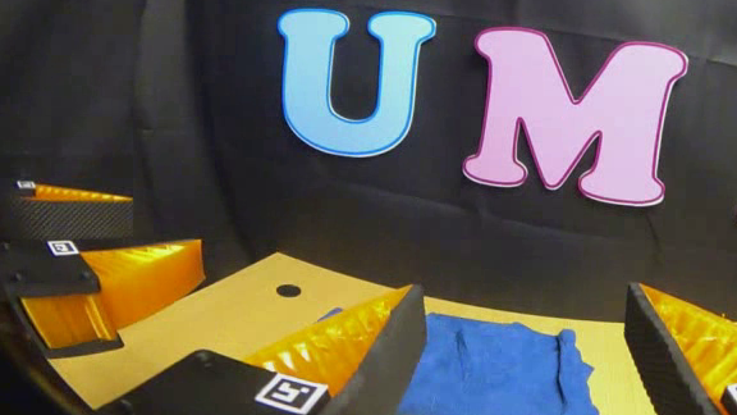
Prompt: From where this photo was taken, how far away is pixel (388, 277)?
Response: I'd estimate 88.7cm.

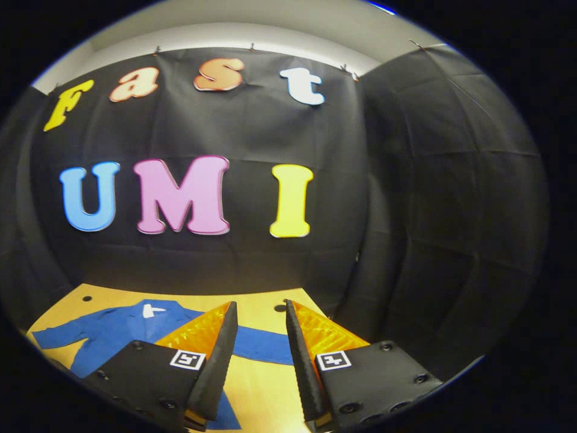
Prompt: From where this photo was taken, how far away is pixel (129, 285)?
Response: I'd estimate 57.4cm.

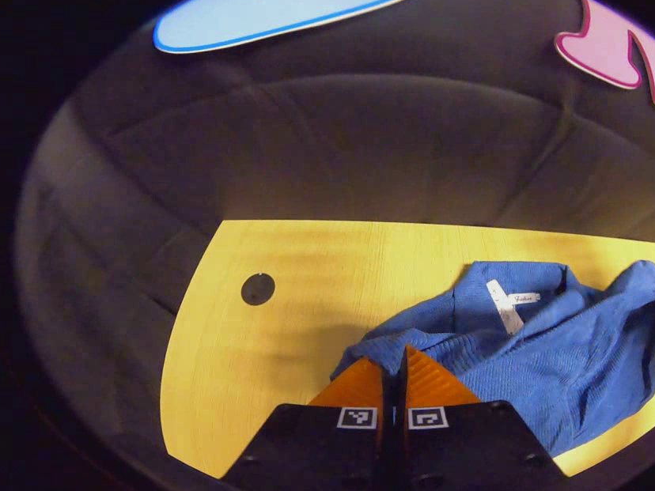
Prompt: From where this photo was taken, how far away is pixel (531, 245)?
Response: I'd estimate 30.3cm.

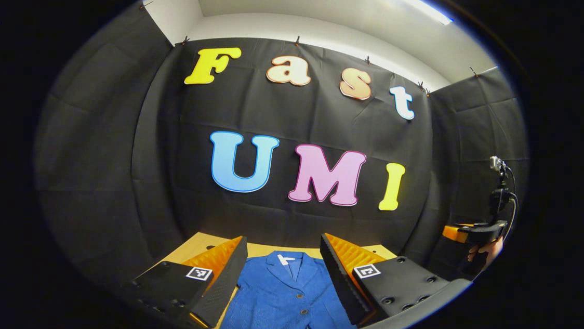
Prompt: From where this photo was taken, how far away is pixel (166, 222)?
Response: I'd estimate 73.3cm.

